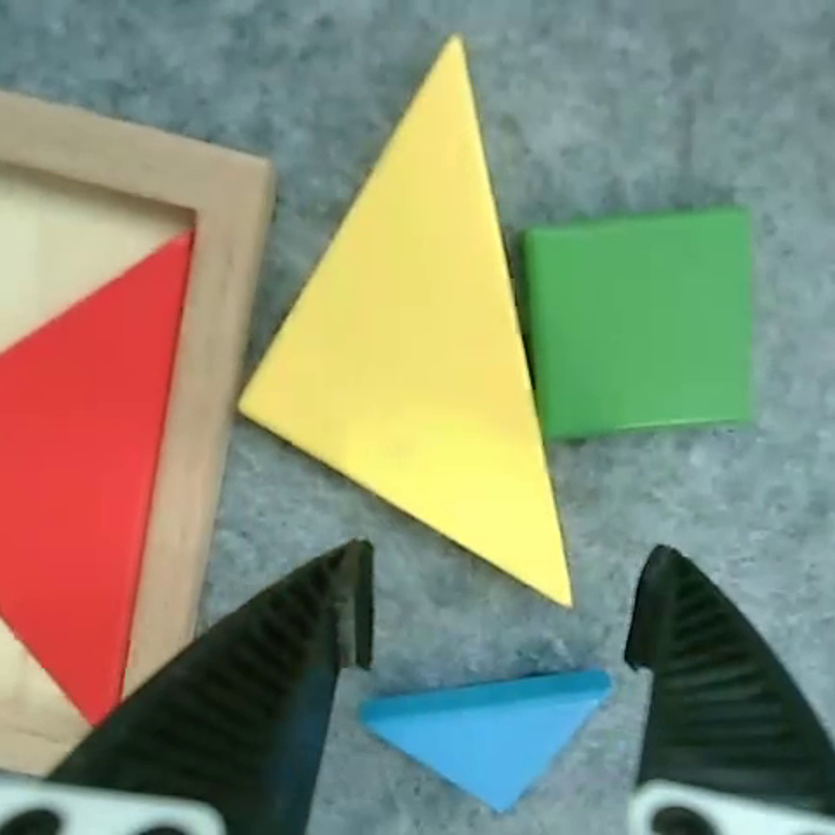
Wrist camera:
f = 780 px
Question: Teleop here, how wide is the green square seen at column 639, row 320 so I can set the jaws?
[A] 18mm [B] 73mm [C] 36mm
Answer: C

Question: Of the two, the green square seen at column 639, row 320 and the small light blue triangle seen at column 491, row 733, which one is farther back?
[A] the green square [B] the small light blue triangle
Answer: B

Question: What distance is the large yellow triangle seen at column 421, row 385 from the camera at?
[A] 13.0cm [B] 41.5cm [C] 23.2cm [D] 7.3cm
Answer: A

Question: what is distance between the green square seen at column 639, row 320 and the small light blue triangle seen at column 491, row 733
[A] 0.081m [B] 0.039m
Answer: A

